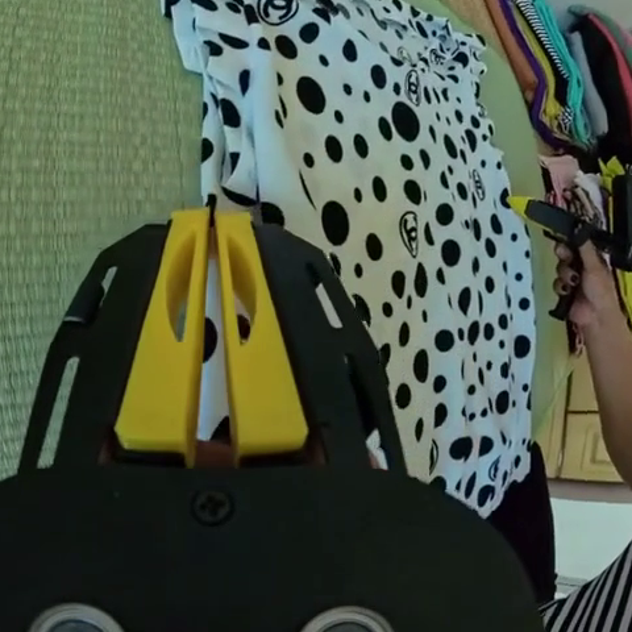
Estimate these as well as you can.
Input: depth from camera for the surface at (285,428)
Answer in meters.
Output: Approximately 0.072 meters
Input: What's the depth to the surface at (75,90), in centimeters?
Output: Approximately 14.4 centimeters
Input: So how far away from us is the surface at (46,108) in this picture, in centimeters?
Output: Approximately 13.5 centimeters
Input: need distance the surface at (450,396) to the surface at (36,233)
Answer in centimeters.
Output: Approximately 39.3 centimeters
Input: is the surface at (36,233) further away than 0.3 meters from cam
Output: No
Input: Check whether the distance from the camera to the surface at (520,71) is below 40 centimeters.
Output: No
